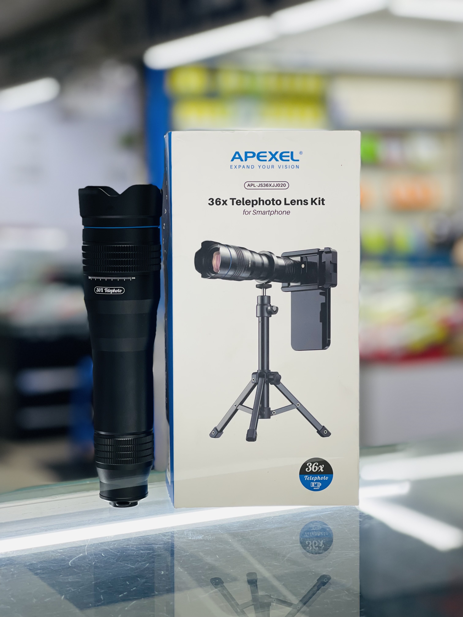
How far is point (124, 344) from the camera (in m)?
0.60
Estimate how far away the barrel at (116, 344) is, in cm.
62.3
